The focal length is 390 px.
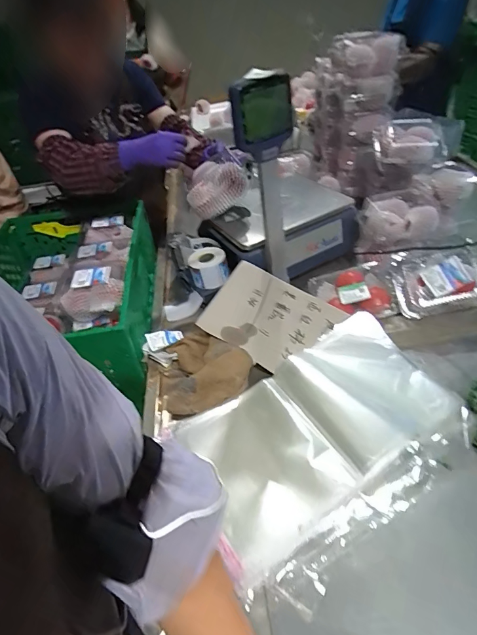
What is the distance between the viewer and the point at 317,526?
1.789 feet

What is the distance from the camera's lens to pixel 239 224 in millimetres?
973

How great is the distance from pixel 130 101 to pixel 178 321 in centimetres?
66.4

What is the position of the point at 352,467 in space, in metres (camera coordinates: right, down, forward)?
(0.177, 0.234, 0.602)

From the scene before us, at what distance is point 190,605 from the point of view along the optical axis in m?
0.345

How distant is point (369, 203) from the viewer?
91.5 centimetres

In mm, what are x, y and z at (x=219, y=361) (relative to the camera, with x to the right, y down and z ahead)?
(-37, 83, 737)

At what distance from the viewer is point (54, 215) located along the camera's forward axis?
3.659ft

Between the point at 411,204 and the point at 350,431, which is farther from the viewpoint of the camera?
the point at 411,204

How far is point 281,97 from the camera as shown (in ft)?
2.163

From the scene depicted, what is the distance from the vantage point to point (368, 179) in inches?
45.44

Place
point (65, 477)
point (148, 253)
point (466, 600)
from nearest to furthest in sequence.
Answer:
point (65, 477), point (466, 600), point (148, 253)

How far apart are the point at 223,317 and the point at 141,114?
0.691m

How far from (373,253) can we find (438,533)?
590 mm

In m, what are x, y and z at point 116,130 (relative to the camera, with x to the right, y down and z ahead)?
(-0.330, -0.505, 1.044)

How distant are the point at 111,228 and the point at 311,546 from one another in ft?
2.857

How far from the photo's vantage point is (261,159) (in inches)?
28.20

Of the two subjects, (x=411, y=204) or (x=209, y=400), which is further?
(x=411, y=204)

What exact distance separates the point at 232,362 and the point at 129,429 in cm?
42.1

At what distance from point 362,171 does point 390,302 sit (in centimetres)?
56.9

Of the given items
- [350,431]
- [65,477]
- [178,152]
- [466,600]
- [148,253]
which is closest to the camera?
[65,477]

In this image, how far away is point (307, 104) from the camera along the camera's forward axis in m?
1.936

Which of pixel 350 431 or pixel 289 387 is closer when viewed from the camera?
pixel 350 431
